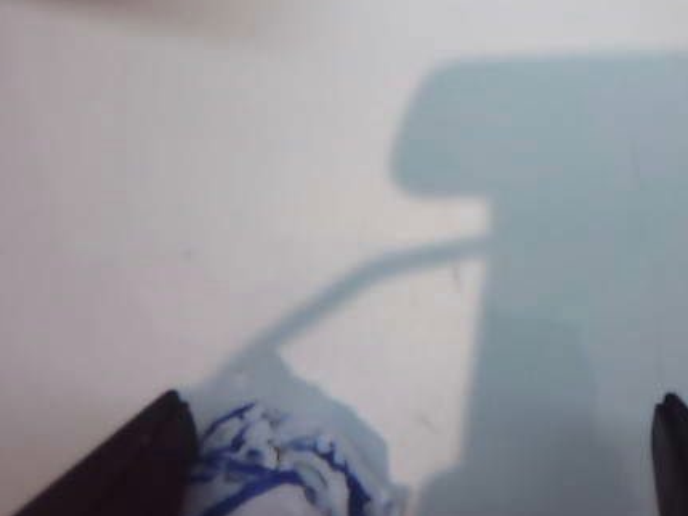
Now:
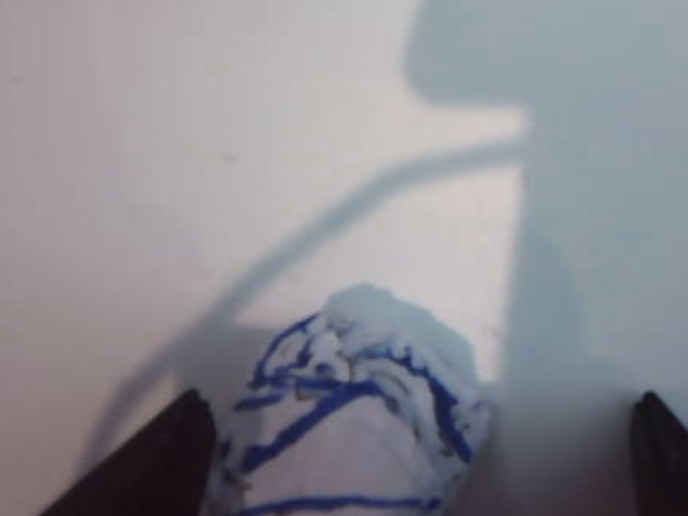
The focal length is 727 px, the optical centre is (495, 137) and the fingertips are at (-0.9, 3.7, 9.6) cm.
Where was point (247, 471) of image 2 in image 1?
out of view
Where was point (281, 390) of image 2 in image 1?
[213, 470]
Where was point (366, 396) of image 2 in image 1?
[288, 484]
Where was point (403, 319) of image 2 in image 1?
[330, 416]
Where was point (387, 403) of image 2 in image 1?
[306, 492]
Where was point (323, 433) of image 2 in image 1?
[244, 515]
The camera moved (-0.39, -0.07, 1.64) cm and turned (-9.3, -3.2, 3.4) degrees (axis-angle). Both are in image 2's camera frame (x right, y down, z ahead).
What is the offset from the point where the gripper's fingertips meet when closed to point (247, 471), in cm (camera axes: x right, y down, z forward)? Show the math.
In image 1: out of view, so can't triangulate
Estimated depth ≈ 8.9 cm
Right of the camera = (x - centre x) × depth / focal length = (247 - 495) × 8.9 / 727 = -3.0 cm
Down from the camera = (y - centre y) × depth / focal length = (471 - 137) × 8.9 / 727 = 4.1 cm
From the fingertips = (right, down, depth) - fingertips = (-3.0, 4.1, 8.9) - (-0.9, 3.7, 9.6) = (-2.1, 0.4, -0.7) cm
Is that point where the fingertips would close? maybe
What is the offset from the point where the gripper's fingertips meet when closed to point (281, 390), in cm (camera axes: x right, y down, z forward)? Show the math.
In image 1: (213, 470)
Lens distortion: small
Corrected for the turn = (213, 470) rotated by (9.3, 3.2, -3.4) degrees = (289, 345)
Disparity in y = 345 - 390 = -45 px
Pixels from centre = 345 - 137 = 208 px
Depth = (focal length × move down - pixels from centre × move ahead) / disparity = (727 × (-0.07) - 208 × 1.64) / (-45) = (-50.89 - 341.12) / (-45) = -392.01 / (-45) = 8.7 cm
Right of the camera = (x - centre x) × depth / focal length = (281 - 495) × 8.7 / 727 = -2.6 cm
Down from the camera = (y - centre y) × depth / focal length = (390 - 137) × 8.7 / 727 = 3.0 cm
From the fingertips = (right, down, depth) - fingertips = (-2.6, 3.0, 8.7) - (-0.9, 3.7, 9.6) = (-1.7, -0.7, -0.9) cm
Is that point where the fingertips would close? maybe
